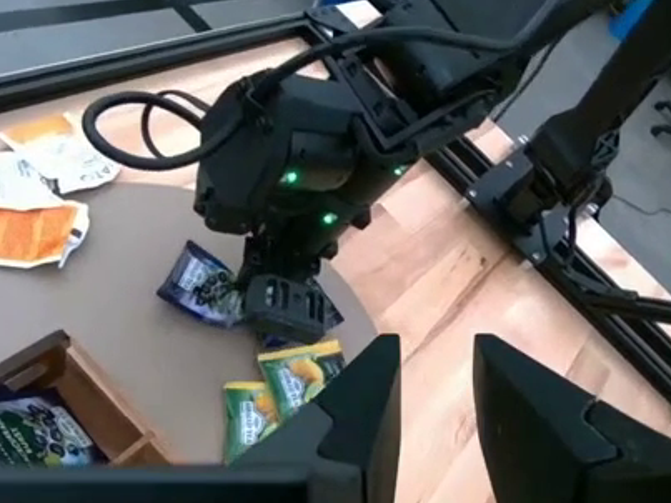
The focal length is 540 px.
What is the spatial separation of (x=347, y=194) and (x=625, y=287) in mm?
526

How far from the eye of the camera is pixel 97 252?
444 millimetres

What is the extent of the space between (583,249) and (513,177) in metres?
0.145

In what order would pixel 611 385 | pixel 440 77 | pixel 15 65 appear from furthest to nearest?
pixel 15 65
pixel 611 385
pixel 440 77

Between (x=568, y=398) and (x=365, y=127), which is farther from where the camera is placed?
(x=365, y=127)

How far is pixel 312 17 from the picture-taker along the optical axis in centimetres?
72.1

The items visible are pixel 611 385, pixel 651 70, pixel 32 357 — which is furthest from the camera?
pixel 611 385

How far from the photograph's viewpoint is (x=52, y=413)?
0.329 meters

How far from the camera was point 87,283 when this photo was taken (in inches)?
16.78

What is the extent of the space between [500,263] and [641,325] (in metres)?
0.201

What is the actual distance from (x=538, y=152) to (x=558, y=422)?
560 mm

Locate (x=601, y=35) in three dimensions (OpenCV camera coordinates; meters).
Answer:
(1.847, -1.496, 3.592)

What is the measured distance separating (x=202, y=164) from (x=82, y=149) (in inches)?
8.43

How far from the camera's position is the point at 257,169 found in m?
0.295

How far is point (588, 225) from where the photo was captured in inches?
29.20

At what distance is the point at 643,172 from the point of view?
9.005ft

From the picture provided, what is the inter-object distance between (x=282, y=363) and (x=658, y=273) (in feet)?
7.707

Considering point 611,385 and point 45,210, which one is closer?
point 45,210

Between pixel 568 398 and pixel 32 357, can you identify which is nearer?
pixel 568 398

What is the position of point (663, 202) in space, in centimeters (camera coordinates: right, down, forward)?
(171.2, -25.8, 265.1)

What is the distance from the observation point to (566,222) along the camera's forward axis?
2.194 feet

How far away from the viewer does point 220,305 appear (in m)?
0.448

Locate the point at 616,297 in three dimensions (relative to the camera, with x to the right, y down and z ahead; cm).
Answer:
(32.9, 5.4, 59.8)
